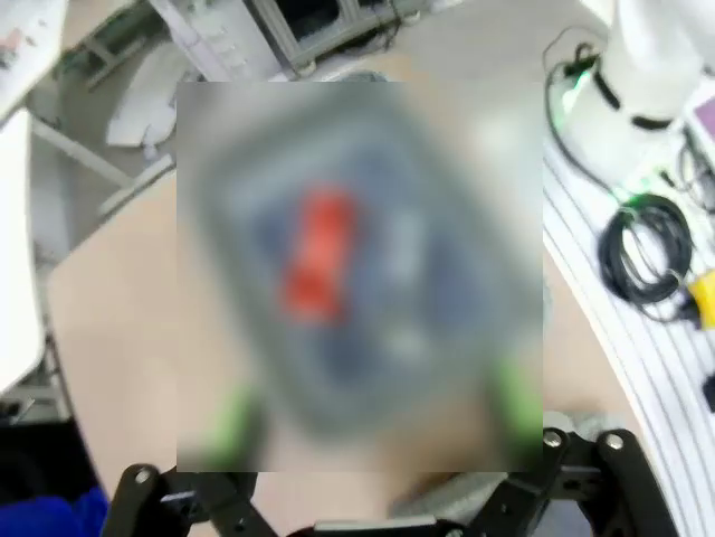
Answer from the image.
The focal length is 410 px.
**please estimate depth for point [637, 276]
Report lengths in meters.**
0.449 m

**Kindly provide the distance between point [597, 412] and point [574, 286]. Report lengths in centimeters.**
20.7 cm

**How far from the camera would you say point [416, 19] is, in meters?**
1.605 m

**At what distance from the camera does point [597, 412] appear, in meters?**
0.320 m

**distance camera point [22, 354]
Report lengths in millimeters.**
477 mm

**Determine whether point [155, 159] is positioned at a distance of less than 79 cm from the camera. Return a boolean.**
false

